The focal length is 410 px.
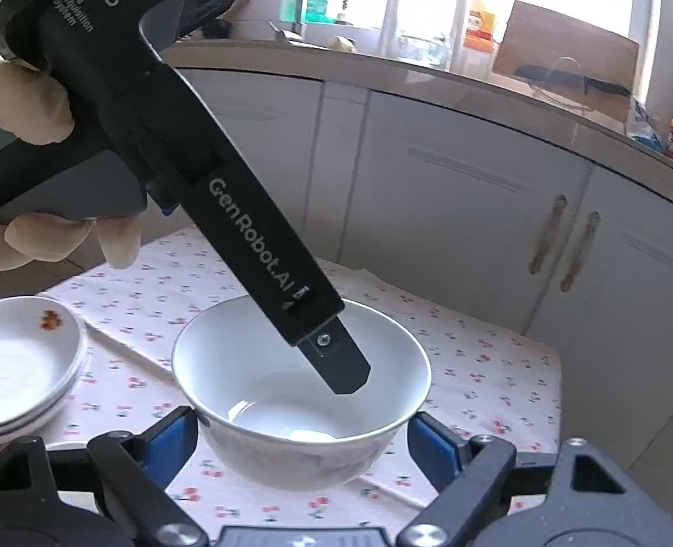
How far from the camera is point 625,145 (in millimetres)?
476

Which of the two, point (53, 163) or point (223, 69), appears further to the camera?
point (223, 69)

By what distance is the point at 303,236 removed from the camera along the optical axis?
2.747ft

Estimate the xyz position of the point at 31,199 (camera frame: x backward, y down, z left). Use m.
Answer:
(-0.103, -0.026, 0.093)

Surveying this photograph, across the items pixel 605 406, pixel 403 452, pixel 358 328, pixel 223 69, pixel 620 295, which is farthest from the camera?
pixel 223 69

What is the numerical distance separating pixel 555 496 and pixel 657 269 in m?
0.69

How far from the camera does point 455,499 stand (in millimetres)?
66

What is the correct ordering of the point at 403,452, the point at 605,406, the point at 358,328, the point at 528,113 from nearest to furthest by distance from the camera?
the point at 358,328 → the point at 403,452 → the point at 528,113 → the point at 605,406

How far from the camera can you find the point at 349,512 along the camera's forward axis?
25.9 cm

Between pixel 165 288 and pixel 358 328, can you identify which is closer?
pixel 358 328

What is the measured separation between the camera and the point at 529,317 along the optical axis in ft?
2.26

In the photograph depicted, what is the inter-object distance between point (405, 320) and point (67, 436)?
375 mm

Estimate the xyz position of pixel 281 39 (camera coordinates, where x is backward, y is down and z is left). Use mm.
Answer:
(-1007, -639, 136)

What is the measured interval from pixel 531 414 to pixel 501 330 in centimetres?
14.0

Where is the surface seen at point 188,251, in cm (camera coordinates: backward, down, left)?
(-55.1, -3.3, 20.3)

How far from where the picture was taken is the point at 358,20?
3.688 ft

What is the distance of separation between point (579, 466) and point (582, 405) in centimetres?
77.0

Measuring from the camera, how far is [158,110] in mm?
80

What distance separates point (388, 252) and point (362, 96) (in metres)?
0.29

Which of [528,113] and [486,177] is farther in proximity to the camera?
[486,177]

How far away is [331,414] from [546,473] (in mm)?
103

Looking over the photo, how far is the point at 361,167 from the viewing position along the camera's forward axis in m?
0.73

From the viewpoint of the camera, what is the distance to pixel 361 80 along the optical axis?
631 mm
